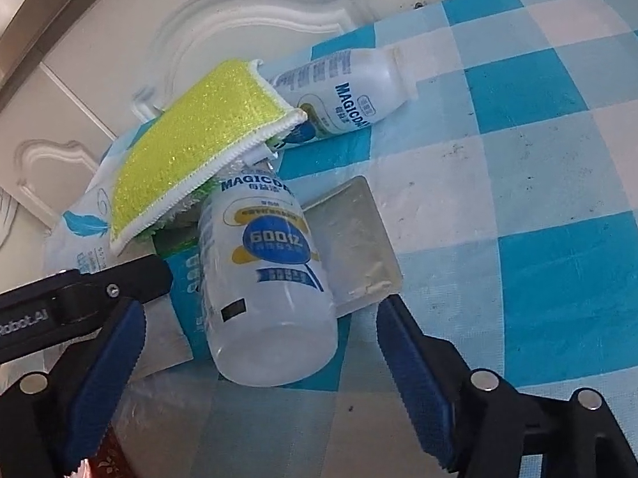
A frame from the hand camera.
Hey, how wide's the white plastic bottle at [271, 321] (m)? No need to be exact. Just the number. Answer: 0.04
